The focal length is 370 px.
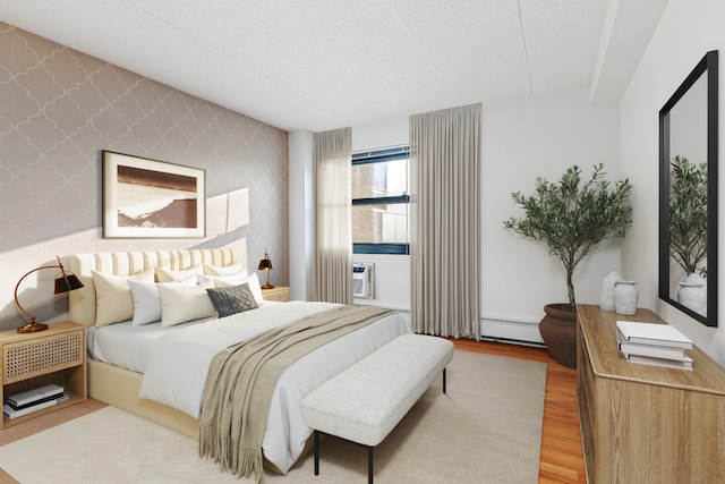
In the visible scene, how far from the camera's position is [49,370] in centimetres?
250

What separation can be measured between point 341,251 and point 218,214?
5.45 feet

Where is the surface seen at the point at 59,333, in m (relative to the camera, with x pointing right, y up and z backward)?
(-2.06, -0.62, -2.54)

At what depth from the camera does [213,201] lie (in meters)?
4.10

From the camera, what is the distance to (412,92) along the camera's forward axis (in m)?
3.84

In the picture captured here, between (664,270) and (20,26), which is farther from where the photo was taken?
(20,26)

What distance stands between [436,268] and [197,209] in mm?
2720

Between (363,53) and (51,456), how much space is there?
10.9 feet

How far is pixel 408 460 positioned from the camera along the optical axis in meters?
2.00

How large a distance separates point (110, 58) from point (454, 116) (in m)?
3.37

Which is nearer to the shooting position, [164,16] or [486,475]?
[486,475]

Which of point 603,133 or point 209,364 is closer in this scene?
point 209,364

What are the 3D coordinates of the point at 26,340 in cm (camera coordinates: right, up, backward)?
(-214, -63, -238)

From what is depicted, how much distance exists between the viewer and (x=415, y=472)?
1907 millimetres

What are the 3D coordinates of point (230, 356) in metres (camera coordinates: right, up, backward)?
(-0.73, -0.64, -2.08)

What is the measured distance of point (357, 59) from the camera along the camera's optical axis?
311 cm

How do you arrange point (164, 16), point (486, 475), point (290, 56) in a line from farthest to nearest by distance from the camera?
point (290, 56), point (164, 16), point (486, 475)

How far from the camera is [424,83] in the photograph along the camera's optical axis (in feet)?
11.9

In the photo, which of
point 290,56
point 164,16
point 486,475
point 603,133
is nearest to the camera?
point 486,475

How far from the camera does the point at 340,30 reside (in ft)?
8.76

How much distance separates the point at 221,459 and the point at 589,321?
2.21 m

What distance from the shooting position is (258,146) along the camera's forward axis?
15.4 ft

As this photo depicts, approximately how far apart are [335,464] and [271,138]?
4.02 meters
